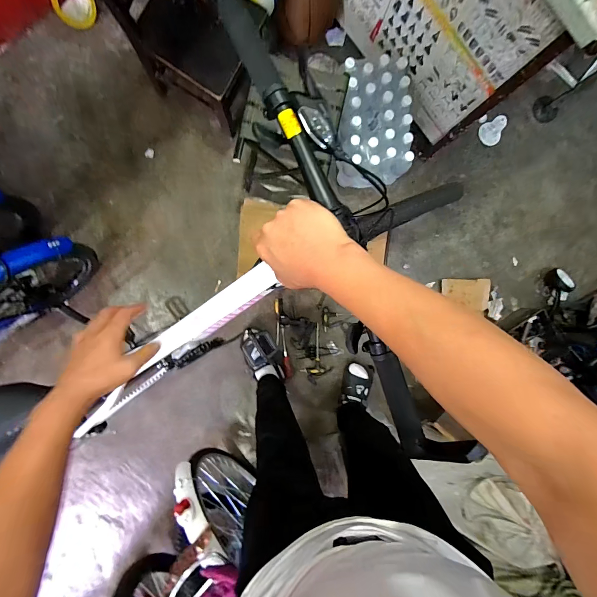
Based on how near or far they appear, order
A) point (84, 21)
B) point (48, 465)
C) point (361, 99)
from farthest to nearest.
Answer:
point (84, 21) → point (361, 99) → point (48, 465)

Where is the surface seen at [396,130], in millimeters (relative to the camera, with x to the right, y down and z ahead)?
(336, -577, 1093)

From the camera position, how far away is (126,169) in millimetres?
1234

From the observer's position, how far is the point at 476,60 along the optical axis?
890 millimetres

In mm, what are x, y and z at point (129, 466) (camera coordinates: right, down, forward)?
(-697, 693, 1313)

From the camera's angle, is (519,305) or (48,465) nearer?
(48,465)

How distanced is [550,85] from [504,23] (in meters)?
0.717

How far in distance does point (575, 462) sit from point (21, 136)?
176.6cm

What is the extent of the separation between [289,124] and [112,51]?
1.310 metres

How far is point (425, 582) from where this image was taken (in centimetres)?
25.2

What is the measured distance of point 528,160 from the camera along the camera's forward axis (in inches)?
53.80

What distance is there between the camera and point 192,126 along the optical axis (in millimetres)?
1222

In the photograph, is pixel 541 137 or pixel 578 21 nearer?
pixel 578 21

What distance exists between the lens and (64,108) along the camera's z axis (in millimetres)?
1200

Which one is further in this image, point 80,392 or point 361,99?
point 361,99

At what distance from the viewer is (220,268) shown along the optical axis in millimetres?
1306

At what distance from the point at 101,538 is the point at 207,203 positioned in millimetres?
1465

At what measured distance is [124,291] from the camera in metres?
1.282

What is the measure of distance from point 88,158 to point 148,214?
12.30 inches

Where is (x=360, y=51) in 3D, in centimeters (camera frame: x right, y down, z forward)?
(23.5, -93.4, 120.3)

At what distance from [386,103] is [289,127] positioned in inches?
35.79

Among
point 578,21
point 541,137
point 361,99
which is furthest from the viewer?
point 541,137

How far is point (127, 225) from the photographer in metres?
1.247
